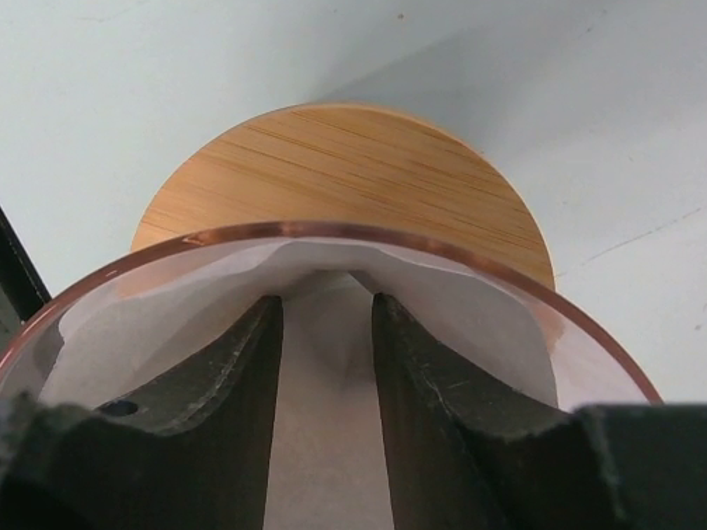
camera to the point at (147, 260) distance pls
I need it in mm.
105 mm
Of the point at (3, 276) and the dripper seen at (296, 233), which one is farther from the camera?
the point at (3, 276)
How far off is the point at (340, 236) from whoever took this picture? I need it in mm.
106 mm
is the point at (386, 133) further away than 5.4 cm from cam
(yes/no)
yes
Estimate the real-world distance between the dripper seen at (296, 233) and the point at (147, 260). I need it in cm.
2.9 cm
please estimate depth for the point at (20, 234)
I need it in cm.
30.0 cm
